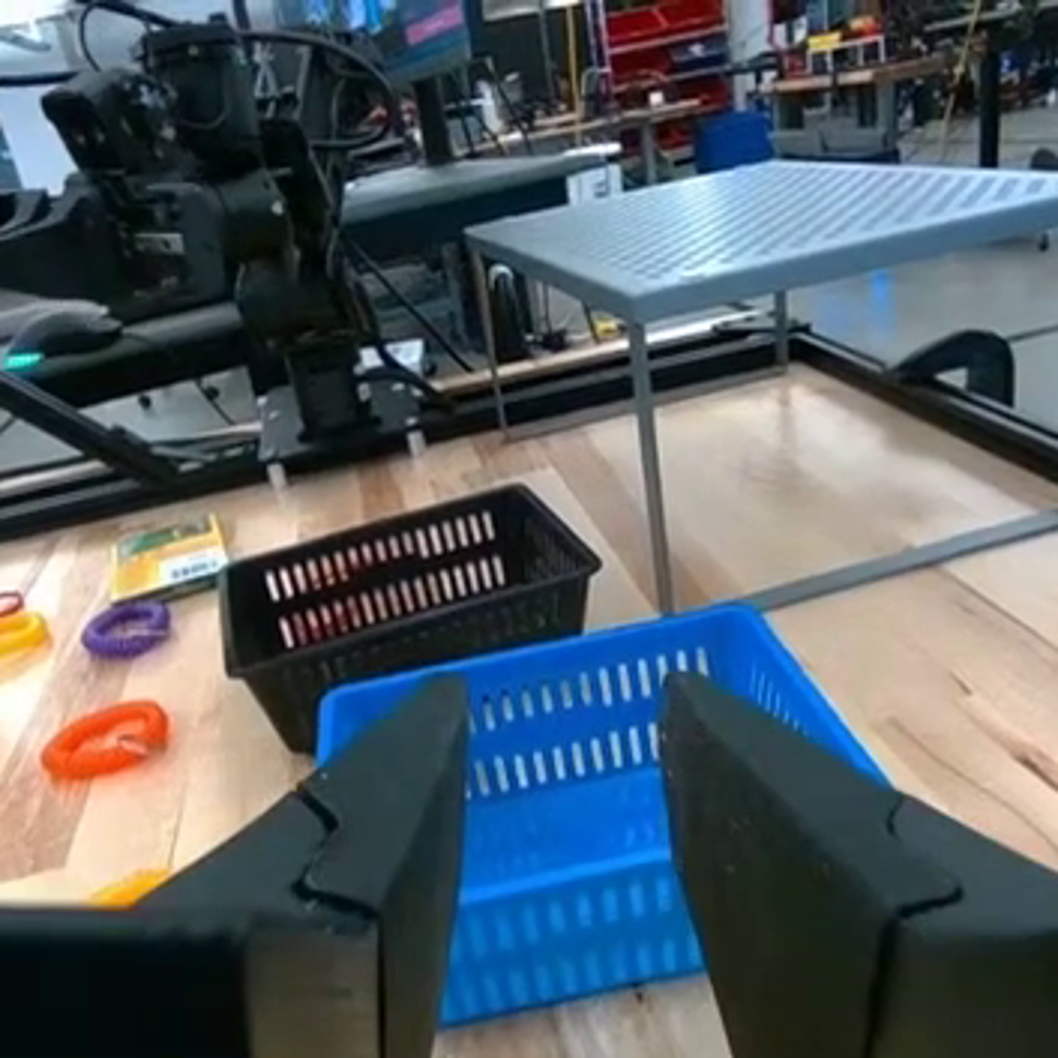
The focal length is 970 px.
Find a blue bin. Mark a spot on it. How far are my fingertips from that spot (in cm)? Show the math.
Where the fingertips would meet: at (566, 709), depth ≈ 10.9 cm
Blue bin: at (573, 918), depth ≈ 24.9 cm
Ahead = object depth − fingertip depth = 24.9 − 10.9 = 14.0 cm
Right of the fingertips ≈ 1.6 cm
Down from the fingertips ≈ 7.8 cm
Straight-line distance = √(ahead² + right² + down²) = √(14.0² + 1.6² + 7.8²) = 16.1 cm
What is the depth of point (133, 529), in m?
0.70
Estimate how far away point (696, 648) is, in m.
0.34
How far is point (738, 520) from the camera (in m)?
0.53
